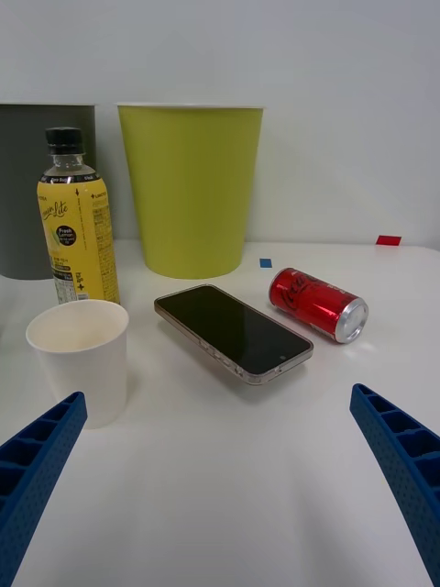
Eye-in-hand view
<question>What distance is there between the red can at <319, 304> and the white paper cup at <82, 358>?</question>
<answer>24.9 centimetres</answer>
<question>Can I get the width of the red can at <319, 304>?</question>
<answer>5.1 centimetres</answer>
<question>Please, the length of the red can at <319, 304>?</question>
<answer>11.5 centimetres</answer>
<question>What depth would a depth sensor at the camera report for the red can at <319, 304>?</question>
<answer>38.5 centimetres</answer>
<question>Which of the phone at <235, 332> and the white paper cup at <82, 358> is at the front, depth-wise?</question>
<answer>The white paper cup</answer>
